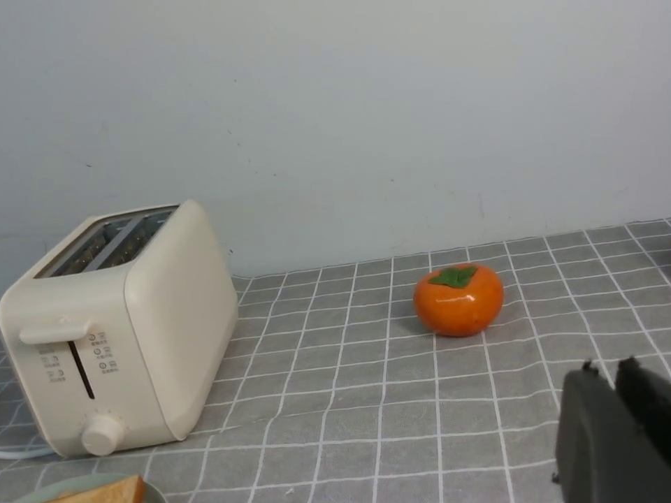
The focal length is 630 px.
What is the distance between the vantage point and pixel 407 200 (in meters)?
0.831

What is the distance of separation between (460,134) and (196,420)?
1.522 ft

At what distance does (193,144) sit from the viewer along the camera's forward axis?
2.727ft

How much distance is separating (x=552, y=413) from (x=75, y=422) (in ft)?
1.281

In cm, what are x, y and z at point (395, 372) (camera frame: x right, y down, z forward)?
(5.8, 11.5, 60.1)

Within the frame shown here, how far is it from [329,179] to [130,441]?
1.368 feet

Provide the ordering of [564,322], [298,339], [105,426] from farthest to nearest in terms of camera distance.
[298,339] > [564,322] > [105,426]

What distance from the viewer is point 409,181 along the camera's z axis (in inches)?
32.26

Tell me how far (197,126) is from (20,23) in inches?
9.34

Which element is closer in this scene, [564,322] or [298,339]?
[564,322]

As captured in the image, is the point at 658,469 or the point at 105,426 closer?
the point at 658,469

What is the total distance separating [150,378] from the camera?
51.7cm

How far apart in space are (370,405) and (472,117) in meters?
0.396

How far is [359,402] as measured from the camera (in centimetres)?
56.9

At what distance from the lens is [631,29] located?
72.0 centimetres

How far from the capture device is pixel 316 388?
1.983 feet

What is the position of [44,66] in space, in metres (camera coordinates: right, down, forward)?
(-0.361, -0.230, 0.808)

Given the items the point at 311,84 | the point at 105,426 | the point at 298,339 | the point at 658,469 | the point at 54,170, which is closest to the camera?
the point at 658,469

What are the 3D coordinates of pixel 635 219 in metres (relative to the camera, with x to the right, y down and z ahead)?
(0.386, -0.042, 0.807)

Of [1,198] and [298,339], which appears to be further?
[1,198]

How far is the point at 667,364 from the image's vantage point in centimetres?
52.5

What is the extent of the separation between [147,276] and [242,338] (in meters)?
0.227

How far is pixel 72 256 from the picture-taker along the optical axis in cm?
58.1
